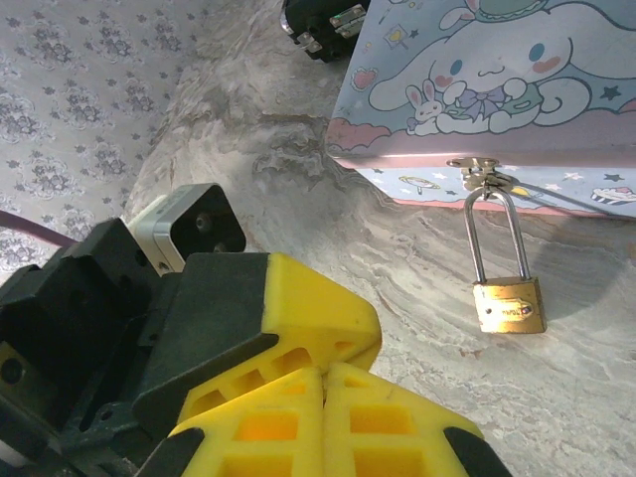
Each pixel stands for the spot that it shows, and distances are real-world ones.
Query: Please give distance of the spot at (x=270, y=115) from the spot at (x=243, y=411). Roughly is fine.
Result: 382 millimeters.
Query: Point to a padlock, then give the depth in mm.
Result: (x=508, y=304), 186 millimeters
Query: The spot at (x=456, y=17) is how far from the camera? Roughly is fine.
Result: 192 millimeters.
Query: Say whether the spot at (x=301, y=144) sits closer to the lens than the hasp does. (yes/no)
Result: No.
